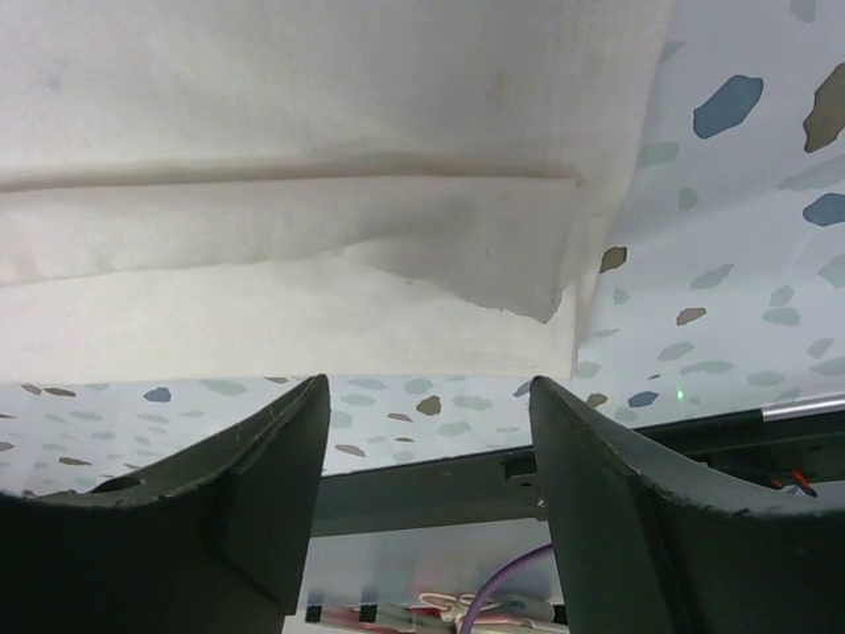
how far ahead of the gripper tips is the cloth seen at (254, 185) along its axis 3.3 centimeters forward.
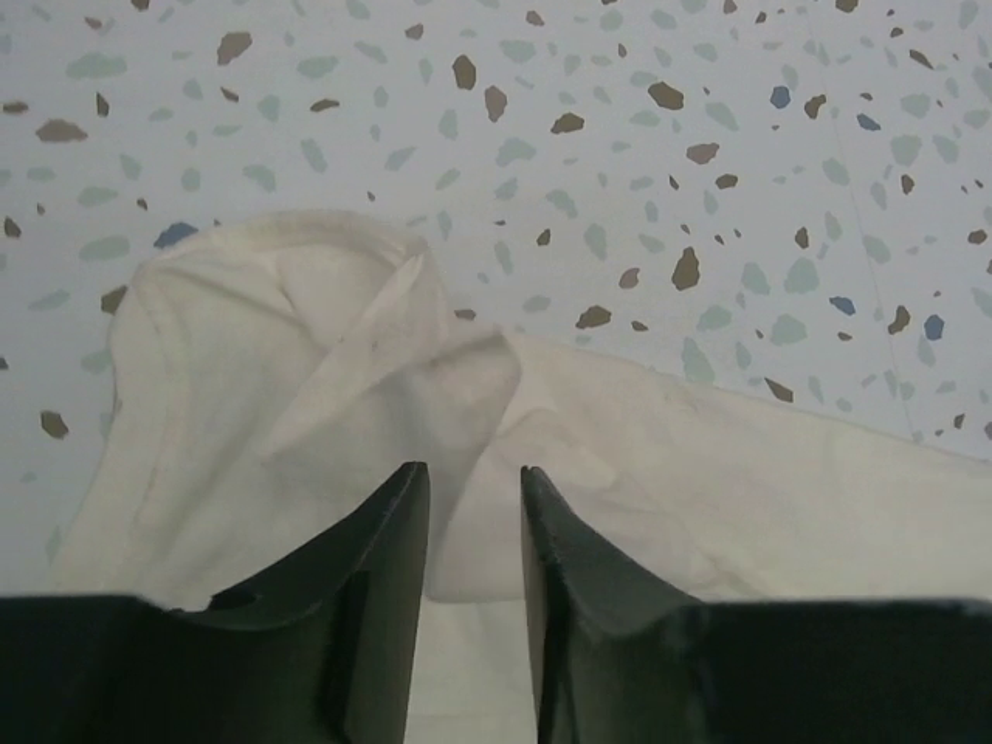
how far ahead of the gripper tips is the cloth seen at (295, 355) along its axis 11.0 centimeters forward.
